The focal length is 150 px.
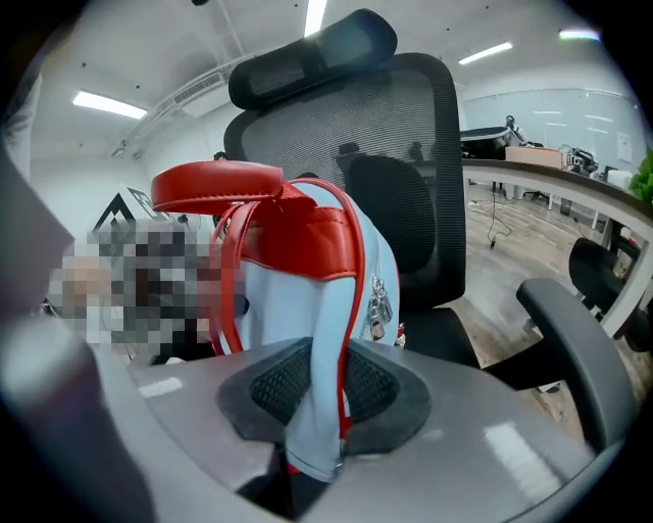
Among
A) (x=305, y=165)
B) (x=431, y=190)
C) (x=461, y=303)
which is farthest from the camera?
(x=461, y=303)

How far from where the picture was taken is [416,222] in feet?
0.828

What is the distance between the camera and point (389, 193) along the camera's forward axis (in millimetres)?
252

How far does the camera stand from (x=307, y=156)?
27.1 centimetres

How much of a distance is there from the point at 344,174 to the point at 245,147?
0.261 meters

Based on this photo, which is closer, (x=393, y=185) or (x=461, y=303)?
(x=393, y=185)

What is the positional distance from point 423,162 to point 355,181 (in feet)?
0.411

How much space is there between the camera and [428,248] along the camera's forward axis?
26.8cm

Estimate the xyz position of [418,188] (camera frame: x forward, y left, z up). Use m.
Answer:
(0.227, -0.160, 0.126)

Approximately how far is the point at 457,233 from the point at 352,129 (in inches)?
10.59

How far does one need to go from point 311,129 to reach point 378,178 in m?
0.166

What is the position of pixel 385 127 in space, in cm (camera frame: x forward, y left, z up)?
(21.2, -10.5, 23.9)

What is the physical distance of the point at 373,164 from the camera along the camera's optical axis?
24.2cm

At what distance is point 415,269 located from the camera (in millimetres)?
303

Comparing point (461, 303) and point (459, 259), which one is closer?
point (459, 259)

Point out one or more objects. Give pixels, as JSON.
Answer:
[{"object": "bag", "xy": [305, 267]}]

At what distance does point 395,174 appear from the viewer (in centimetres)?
23.6

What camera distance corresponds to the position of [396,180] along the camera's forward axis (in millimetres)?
238
